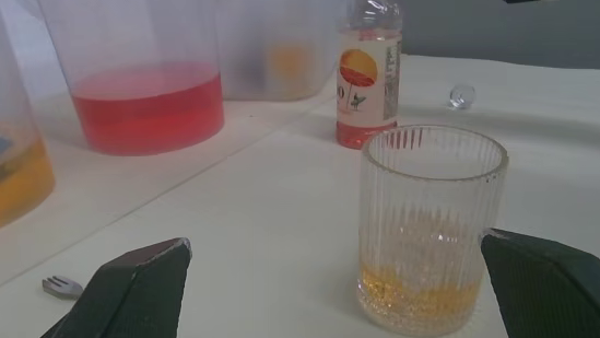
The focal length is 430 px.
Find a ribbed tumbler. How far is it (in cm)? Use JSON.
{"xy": [431, 229], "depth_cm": 19.8}
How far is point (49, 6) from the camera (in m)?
0.404
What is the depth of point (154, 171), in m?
0.437
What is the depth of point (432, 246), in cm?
20.4
